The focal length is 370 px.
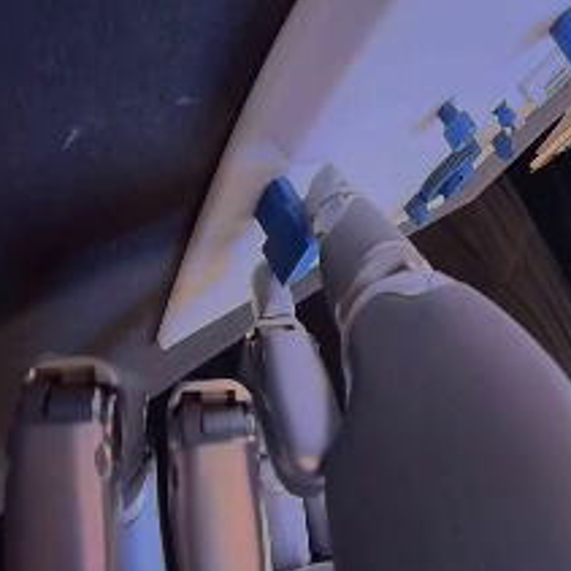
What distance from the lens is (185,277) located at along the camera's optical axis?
5.99 inches

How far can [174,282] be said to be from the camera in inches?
6.23

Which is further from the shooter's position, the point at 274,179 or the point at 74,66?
the point at 274,179

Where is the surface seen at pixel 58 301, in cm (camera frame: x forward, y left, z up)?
(11.0, 7.4, -0.2)

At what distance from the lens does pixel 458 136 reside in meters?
0.129

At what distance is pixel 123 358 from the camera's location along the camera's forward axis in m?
0.176

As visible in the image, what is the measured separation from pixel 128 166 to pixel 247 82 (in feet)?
0.121

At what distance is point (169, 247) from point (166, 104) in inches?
2.22

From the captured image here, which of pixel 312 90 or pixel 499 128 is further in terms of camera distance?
pixel 499 128

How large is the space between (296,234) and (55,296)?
81 millimetres

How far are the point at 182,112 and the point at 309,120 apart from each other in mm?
33

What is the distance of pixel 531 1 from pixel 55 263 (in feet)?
0.544

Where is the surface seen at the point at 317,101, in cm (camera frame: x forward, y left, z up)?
(9.0, -0.7, 3.8)

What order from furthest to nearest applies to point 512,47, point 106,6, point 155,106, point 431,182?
point 431,182, point 512,47, point 155,106, point 106,6

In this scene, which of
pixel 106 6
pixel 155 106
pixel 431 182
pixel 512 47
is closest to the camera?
pixel 106 6

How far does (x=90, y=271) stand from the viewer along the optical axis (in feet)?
0.369

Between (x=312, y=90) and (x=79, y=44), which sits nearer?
(x=79, y=44)

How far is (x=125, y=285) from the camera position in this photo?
134mm

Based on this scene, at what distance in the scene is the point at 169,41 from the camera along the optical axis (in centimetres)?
7.4

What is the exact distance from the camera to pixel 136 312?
6.05 inches

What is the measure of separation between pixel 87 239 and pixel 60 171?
0.026 meters

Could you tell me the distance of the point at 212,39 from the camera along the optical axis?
0.265ft

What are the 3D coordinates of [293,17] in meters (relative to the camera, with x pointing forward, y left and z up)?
(0.085, 0.000, 0.054)
